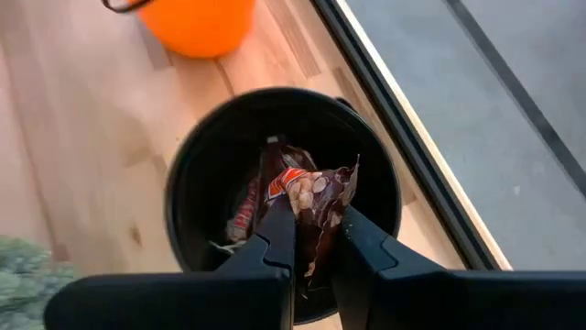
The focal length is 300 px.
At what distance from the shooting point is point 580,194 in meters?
1.213

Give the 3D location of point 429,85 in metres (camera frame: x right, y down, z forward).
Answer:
(0.616, -0.344, 1.321)

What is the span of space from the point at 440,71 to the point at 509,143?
0.425 m

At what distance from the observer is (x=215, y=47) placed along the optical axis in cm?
31.1

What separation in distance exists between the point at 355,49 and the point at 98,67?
0.954 ft

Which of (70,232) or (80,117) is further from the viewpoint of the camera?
(80,117)

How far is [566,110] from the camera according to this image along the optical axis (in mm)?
1331

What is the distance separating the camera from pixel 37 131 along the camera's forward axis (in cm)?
30.5

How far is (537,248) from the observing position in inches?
44.61

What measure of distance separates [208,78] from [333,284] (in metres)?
0.297

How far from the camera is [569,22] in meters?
1.487

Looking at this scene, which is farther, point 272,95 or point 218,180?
point 218,180

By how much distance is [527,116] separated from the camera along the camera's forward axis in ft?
4.293

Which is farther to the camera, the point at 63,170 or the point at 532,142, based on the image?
the point at 532,142

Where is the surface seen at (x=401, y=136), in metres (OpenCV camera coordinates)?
(0.114, -0.028, 0.309)

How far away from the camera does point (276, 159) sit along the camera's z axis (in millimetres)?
236
